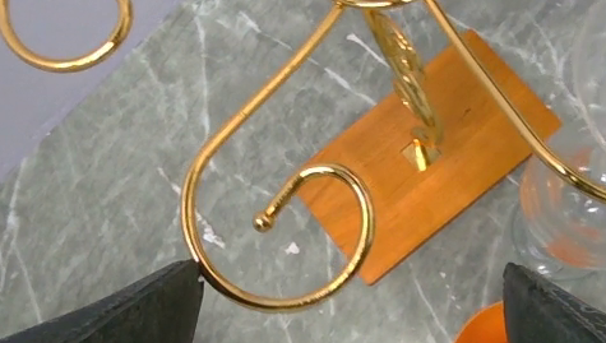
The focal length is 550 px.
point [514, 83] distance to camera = 45.8 cm
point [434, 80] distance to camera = 47.8 cm
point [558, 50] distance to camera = 47.4 cm
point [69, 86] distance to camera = 58.0 cm
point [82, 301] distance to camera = 54.5 cm
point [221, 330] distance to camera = 50.1 cm
